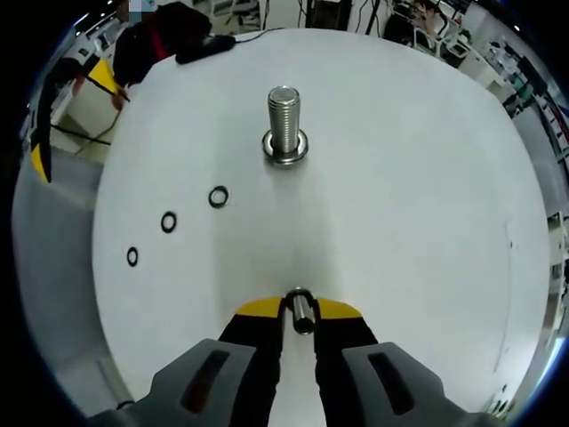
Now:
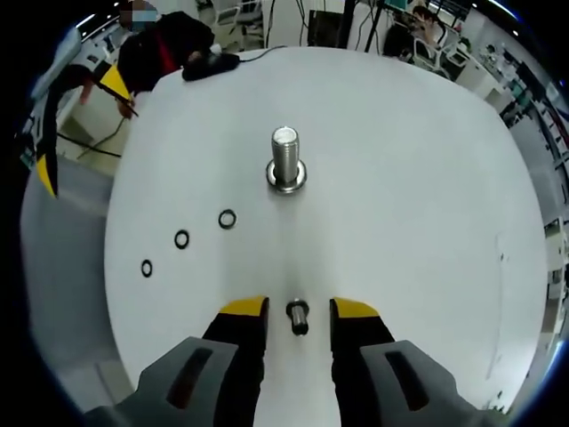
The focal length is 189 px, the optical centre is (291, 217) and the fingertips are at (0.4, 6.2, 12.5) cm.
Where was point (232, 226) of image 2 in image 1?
[224, 204]
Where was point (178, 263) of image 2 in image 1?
[165, 249]
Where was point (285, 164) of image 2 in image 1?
[284, 130]
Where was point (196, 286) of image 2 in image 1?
[184, 274]
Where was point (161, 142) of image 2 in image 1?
[151, 124]
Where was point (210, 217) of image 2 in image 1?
[200, 196]
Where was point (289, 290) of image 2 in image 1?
[289, 277]
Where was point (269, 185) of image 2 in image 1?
[266, 156]
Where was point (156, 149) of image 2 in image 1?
[147, 131]
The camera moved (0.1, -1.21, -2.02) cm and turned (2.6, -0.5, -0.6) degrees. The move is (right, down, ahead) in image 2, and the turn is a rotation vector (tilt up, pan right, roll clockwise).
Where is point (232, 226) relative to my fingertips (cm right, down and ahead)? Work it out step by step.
Same point in image 1: (224, 204)
Lens distortion: small
With the camera's turn undone = (224, 204) rotated by (-2.6, 0.5, 0.6) degrees = (226, 212)
Disparity in y = 212 - 226 = -14 px
Pixels from centre = 212 - 217 = -5 px
Depth = (focal length * move down - pixels from centre * move ahead) / disparity = (189 * (-1.21) - (-5) * (-2.02)) / (-14) = (-228.69 - 10.1) / (-14) = -238.79 / (-14) = 17.1 cm
Right of the camera ≈ -5.5 cm
Down from the camera ≈ 0.8 cm
From the fingertips = (right, down, depth) - fingertips = (-5.5, 0.8, 17.1) - (0.4, 6.2, 12.5) = (-5.9, -5.4, 4.6) cm
Between the fingers? no
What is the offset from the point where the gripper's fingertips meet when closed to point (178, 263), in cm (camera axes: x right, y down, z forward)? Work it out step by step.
Same point in image 1: (165, 249)
Lens distortion: too large to triangulate
Depth by eye ≈ 15.4 cm
Right of the camera ≈ -10.8 cm
Down from the camera ≈ 4.4 cm
From the fingertips = (right, down, depth) - fingertips = (-10.8, 4.4, 15.4) - (0.4, 6.2, 12.5) = (-11.2, -1.8, 2.9) cm
Between the fingers? no
